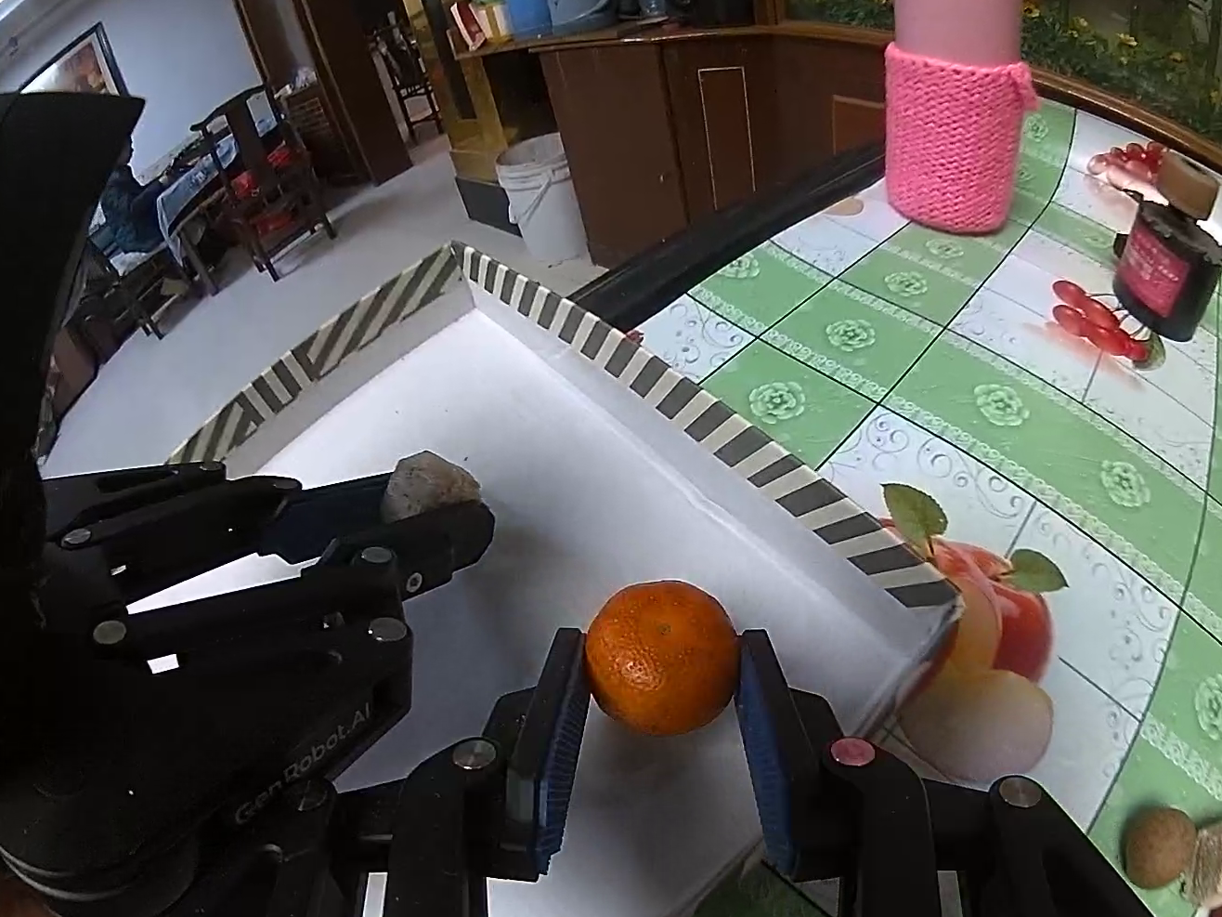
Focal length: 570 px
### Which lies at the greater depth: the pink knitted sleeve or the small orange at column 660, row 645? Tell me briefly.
The pink knitted sleeve lies farther out.

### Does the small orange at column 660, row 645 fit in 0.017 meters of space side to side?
no

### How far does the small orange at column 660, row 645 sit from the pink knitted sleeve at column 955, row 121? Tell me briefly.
Best guess: 0.275 meters.

